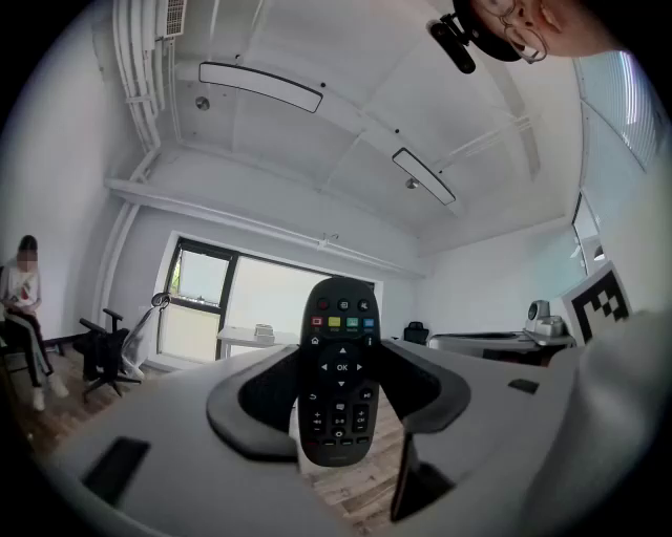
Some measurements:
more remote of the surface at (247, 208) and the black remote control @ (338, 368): surface at (247, 208)
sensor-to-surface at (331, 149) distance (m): 2.0
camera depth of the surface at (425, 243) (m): 3.5
